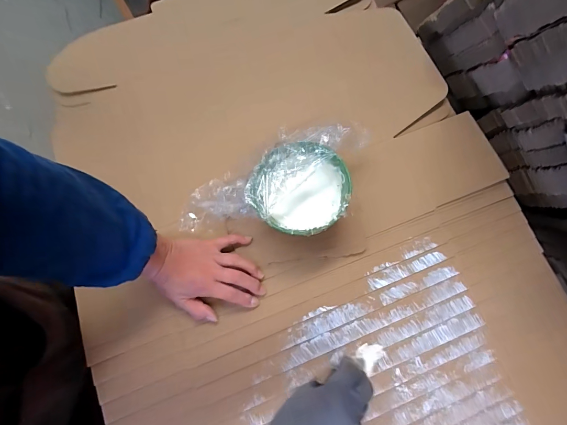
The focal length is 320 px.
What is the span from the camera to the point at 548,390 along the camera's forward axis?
442 millimetres

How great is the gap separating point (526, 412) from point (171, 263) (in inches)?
21.26

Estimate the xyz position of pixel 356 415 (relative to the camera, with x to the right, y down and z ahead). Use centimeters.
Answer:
(7.7, 21.1, 33.4)

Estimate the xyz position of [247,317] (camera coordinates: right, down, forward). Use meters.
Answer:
(-0.051, 0.153, 0.473)

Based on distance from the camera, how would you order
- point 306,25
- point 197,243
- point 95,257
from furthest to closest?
point 306,25
point 197,243
point 95,257

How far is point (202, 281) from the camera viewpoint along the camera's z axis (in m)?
0.45

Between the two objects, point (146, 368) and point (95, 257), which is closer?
point (95, 257)

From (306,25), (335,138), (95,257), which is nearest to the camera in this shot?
(95,257)

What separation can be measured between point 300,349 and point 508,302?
1.026 ft

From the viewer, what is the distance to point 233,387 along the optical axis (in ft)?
1.50

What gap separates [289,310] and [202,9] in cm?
57.5

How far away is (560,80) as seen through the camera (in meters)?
0.40

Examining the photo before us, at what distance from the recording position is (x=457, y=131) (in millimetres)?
526

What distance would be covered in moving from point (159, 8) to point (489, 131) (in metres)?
0.68

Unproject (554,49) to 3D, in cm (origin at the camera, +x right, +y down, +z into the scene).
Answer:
(33.7, -20.2, 38.3)

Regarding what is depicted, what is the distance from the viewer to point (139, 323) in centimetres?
48.1

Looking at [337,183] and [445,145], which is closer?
[337,183]

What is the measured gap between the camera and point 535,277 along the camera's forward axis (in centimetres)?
46.8

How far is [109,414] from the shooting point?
46.6 cm

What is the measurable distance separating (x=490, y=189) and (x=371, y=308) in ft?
0.88

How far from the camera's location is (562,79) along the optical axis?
40.0cm

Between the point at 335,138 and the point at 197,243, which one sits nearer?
the point at 335,138

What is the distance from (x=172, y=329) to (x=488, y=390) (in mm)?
459
